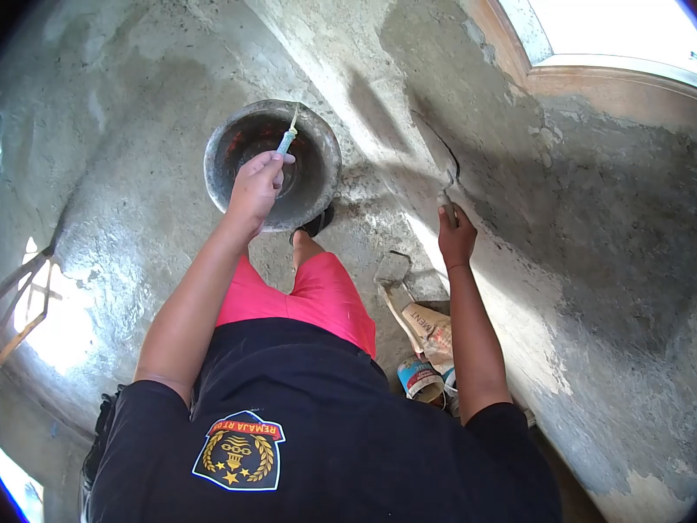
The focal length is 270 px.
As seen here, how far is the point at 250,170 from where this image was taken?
32.8cm

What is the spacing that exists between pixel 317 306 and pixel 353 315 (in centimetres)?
8.5

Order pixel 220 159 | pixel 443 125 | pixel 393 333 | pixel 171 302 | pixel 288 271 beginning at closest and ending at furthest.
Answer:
pixel 171 302 < pixel 443 125 < pixel 220 159 < pixel 288 271 < pixel 393 333

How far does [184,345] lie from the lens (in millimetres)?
282

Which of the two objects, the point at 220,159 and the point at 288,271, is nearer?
the point at 220,159

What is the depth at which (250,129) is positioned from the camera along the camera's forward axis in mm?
538

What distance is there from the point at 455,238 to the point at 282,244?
917 millimetres

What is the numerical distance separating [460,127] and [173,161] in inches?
43.94

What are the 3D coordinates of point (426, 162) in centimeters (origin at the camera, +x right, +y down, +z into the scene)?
(19.7, -25.1, 63.1)

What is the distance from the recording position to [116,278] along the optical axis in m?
1.004

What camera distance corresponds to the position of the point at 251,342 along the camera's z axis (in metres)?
0.388

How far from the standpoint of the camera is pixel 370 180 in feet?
3.862

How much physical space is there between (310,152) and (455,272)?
0.452m

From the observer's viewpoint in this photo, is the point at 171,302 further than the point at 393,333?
No

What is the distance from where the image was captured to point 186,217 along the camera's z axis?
41.68 inches

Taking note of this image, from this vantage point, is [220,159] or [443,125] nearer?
[443,125]

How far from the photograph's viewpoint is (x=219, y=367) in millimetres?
361

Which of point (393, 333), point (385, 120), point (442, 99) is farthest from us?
point (393, 333)

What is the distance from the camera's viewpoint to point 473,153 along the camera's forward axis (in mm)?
414

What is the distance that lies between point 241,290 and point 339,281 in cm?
25.8

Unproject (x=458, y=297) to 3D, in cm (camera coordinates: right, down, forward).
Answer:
(20.6, 6.6, 46.9)

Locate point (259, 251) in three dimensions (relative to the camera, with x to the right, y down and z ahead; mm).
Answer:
(-422, -50, 1226)

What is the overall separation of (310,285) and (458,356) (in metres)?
0.397
